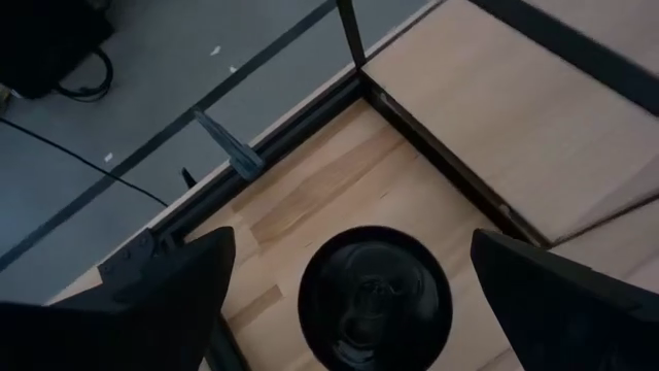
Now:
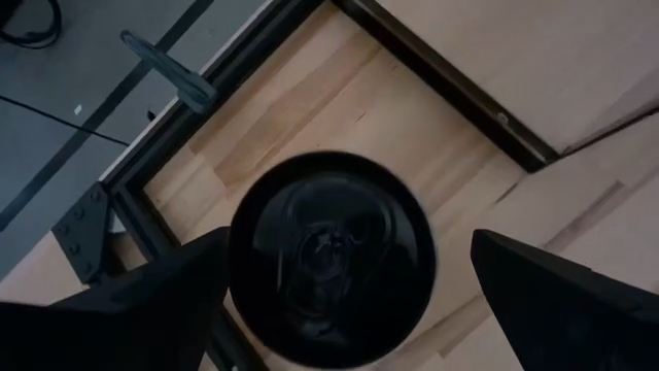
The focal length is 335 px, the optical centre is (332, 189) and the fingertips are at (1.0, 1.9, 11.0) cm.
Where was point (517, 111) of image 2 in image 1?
[516, 205]
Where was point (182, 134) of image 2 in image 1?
[227, 195]
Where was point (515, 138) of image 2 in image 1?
[515, 226]
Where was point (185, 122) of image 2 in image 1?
[233, 185]
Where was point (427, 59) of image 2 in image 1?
[443, 155]
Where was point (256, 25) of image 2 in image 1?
[305, 111]
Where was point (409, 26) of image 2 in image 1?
[427, 127]
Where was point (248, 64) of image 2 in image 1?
[292, 142]
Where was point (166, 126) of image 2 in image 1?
[215, 186]
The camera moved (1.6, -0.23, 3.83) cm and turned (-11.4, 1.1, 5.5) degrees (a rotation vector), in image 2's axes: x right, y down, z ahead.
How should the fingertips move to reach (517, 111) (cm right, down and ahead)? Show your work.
Same point in image 1: (516, 205)
Lens distortion: small
With the camera's turn undone = (516, 205) rotated by (11.4, -1.1, -5.5) degrees = (508, 121)
Shift in y = 121 - 111 = 10 px
Pixels from centre = 121 - 189 = -68 px
Depth = (focal length · move down - pixels from centre · move ahead) / shift = (335 · (-0.23) - (-68) · 3.83) / 10 = (-77.05 - (-260.44)) / 10 = 183.39 / 10 = 18.3 cm
Right of the camera = (x - centre x) · depth / focal length = (517 - 332) · 18.3 / 335 = 10.1 cm
Down from the camera = (y - centre y) · depth / focal length = (111 - 189) · 18.3 / 335 = -4.3 cm
From the fingertips = (right, down, depth) - fingertips = (10.1, -4.3, 18.3) - (1.0, 1.9, 11.0) = (9.1, -6.2, 7.3) cm
Between the fingers? no
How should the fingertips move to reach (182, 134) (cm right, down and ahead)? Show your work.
Same point in image 1: (227, 195)
Lens distortion: small
With the camera's turn undone = (227, 195) rotated by (11.4, -1.1, -5.5) degrees = (216, 138)
Shift in x = 216 - 182 = 34 px
Pixels from centre = 216 - 332 = -116 px
Depth = (focal length · move right - pixels from centre · move ahead) / shift = (335 · 1.6 - (-116) · 3.83) / 34 = (536 - (-444.28)) / 34 = 980.28 / 34 = 28.8 cm
Right of the camera = (x - centre x) · depth / focal length = (182 - 332) · 28.8 / 335 = -12.9 cm
Down from the camera = (y - centre y) · depth / focal length = (134 - 189) · 28.8 / 335 = -4.7 cm
From the fingertips = (right, down, depth) - fingertips = (-12.9, -4.7, 28.8) - (1.0, 1.9, 11.0) = (-13.9, -6.6, 17.8) cm
Between the fingers? no
